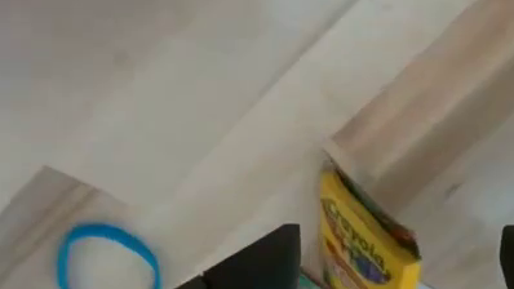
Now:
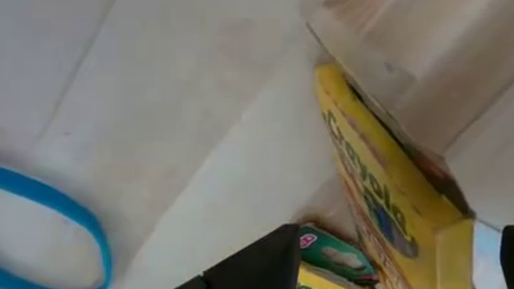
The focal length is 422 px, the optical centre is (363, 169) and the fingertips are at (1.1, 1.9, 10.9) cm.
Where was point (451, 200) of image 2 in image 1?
[409, 251]
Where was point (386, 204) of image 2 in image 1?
[370, 254]
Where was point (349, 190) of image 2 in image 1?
[330, 247]
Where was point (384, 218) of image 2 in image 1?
[364, 263]
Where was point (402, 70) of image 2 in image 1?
[367, 174]
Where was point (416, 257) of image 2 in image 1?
[387, 282]
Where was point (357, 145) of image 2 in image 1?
[352, 219]
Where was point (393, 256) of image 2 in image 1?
[365, 285]
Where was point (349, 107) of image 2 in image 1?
[343, 196]
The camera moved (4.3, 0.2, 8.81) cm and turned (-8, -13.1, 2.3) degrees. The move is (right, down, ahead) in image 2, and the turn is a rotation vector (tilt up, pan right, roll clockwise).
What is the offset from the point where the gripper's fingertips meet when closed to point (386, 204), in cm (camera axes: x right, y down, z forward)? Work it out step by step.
Same point in image 1: (370, 254)
Lens distortion: small
Without the rotation = (370, 254) rotated by (8, 13.1, -2.3) degrees = (470, 193)
Parallax in x = 470 - 386 = 84 px
Pixels from centre = 470 - 363 = 107 px
Depth = (focal length * move right - pixels from centre * move ahead) / parallax = (422 * 4.3 - 107 * 8.81) / 84 = (1814.6 - 942.67) / 84 = 871.93 / 84 = 10.4 cm
Right of the camera = (x - centre x) * depth / focal length = (386 - 363) * 10.4 / 422 = 0.6 cm
Down from the camera = (y - centre y) * depth / focal length = (204 - 169) * 10.4 / 422 = 0.9 cm
From the fingertips = (right, down, depth) - fingertips = (0.6, 0.9, 10.4) - (1.1, 1.9, 10.9) = (-0.5, -1.0, -0.5) cm
Between the fingers? maybe
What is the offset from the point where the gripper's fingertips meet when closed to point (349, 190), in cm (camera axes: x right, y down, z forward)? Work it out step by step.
Same point in image 1: (330, 247)
Lens distortion: small
Without the rotation = (330, 247) rotated by (8, 13.1, -2.3) degrees = (429, 187)
Parallax in x = 429 - 349 = 80 px
Pixels from centre = 429 - 363 = 66 px
Depth = (focal length * move right - pixels from centre * move ahead) / parallax = (422 * 4.3 - 66 * 8.81) / 80 = (1814.6 - 581.46) / 80 = 1233.14 / 80 = 15.4 cm
Right of the camera = (x - centre x) * depth / focal length = (349 - 363) * 15.4 / 422 = -0.5 cm
Down from the camera = (y - centre y) * depth / focal length = (190 - 169) * 15.4 / 422 = 0.8 cm
From the fingertips = (right, down, depth) - fingertips = (-0.5, 0.8, 15.4) - (1.1, 1.9, 10.9) = (-1.6, -1.1, 4.5) cm
Between the fingers? no
